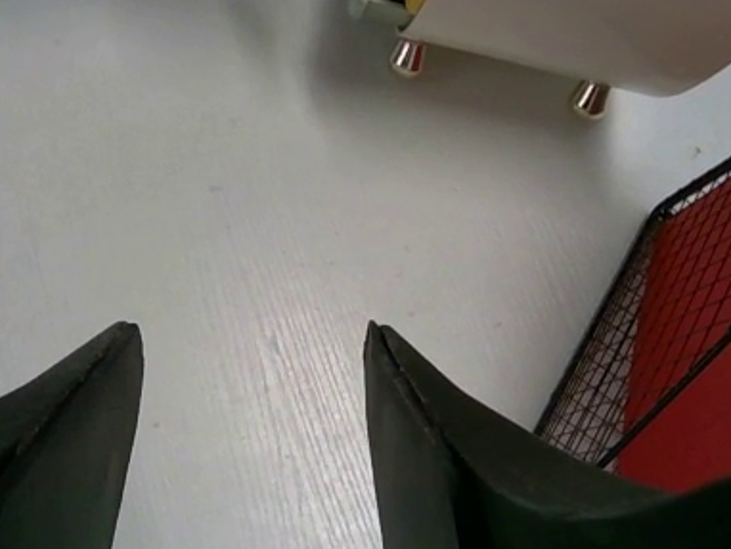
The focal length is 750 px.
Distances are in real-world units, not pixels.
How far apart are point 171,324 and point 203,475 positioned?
84 mm

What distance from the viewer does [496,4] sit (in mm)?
384

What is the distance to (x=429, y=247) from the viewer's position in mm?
465

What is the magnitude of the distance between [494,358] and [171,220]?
0.21 meters

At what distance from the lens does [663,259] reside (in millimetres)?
474

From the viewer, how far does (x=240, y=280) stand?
43.0cm

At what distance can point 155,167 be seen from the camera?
44.2 cm

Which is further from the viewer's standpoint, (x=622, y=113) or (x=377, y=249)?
(x=622, y=113)

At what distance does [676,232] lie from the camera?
0.47 metres

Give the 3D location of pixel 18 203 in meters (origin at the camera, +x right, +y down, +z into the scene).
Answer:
(-0.201, -0.041, 0.415)

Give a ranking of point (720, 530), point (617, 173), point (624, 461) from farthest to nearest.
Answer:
point (617, 173)
point (624, 461)
point (720, 530)

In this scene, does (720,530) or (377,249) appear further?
(377,249)

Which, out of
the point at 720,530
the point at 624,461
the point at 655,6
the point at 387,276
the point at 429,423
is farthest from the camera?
the point at 387,276

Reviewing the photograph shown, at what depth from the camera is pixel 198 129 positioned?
1.498 ft

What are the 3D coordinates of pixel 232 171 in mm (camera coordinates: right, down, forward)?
(-82, -63, 452)

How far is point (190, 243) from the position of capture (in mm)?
431

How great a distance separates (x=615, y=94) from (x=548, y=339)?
0.19 meters

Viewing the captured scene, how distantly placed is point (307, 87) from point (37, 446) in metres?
0.42

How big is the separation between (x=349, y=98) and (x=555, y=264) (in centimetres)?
16.8

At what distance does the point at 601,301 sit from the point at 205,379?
9.70 inches

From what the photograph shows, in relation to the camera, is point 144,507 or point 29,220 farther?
point 29,220

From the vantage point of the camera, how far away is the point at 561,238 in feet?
1.60

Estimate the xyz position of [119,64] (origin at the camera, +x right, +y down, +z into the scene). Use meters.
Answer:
(-0.156, -0.134, 0.460)
